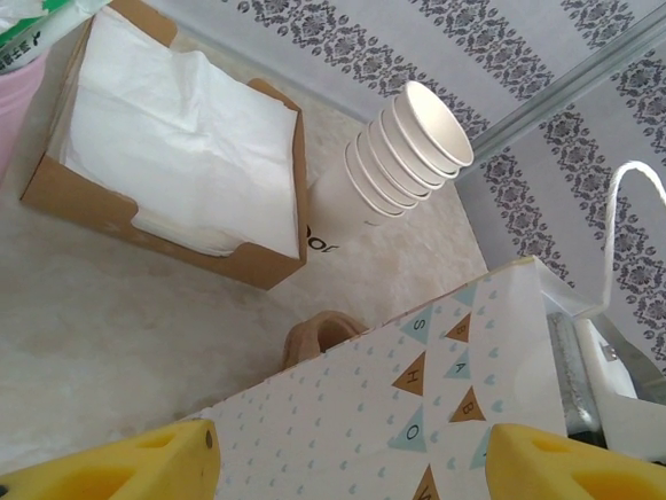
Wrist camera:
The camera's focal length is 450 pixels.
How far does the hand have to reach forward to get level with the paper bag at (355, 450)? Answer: 4.8 centimeters
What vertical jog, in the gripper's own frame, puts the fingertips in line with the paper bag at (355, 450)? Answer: 5.3 centimeters down
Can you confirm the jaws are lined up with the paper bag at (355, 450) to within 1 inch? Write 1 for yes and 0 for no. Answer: 0
